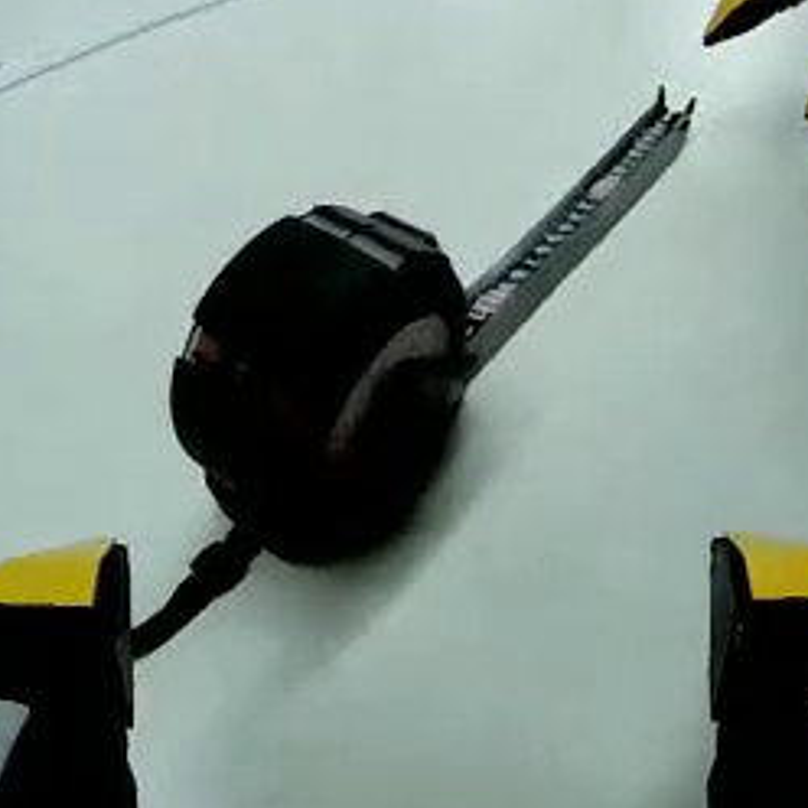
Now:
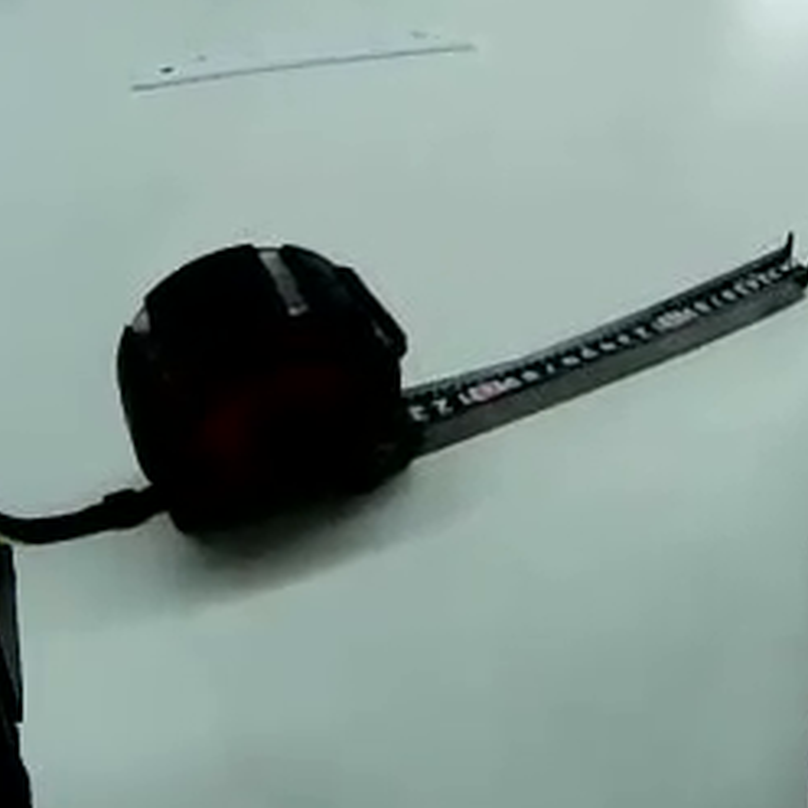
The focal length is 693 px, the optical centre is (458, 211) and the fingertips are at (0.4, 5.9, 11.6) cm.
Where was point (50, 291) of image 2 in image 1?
out of view
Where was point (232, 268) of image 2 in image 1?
[293, 246]
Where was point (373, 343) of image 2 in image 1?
[449, 277]
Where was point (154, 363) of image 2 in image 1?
[246, 385]
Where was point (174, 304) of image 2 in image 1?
[236, 311]
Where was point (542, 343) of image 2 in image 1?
[501, 244]
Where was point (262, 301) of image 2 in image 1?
[349, 268]
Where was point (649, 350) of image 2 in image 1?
[598, 220]
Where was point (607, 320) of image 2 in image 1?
[543, 206]
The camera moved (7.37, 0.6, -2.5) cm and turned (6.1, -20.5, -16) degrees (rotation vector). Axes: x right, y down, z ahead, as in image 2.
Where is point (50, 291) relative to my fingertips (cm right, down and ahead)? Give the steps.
Match in image 1: out of view, so can't triangulate
Depth by eye ≈ 28.3 cm
Right of the camera ≈ -19.1 cm
Down from the camera ≈ 3.7 cm
From the fingertips = (right, down, depth) - fingertips = (-19.1, 3.7, 28.3) - (0.4, 5.9, 11.6) = (-19.5, -2.2, 16.7) cm
Between the fingers? no
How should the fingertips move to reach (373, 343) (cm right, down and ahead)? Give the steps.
Match in image 1: (449, 277)
Lens distortion: small
With the camera's turn undone = (449, 277) rotated by (-6.1, 20.5, 16) degrees = (675, 389)
Disparity in x = 675 - 373 = 302 px
Pixels from centre = 675 - 458 = 217 px
Depth = (focal length × move right - pixels from centre × move ahead) / disparity = (693 × 7.37 - 217 × (-2.5)) / 302 = (5107.41 - (-542.5)) / 302 = 5649.91 / 302 = 18.7 cm
Right of the camera = (x - centre x) × depth / focal length = (373 - 458) × 18.7 / 693 = -2.3 cm
Down from the camera = (y - centre y) × depth / focal length = (343 - 211) × 18.7 / 693 = 3.6 cm
From the fingertips = (right, down, depth) - fingertips = (-2.3, 3.6, 18.7) - (0.4, 5.9, 11.6) = (-2.7, -2.3, 7.1) cm
Between the fingers? no
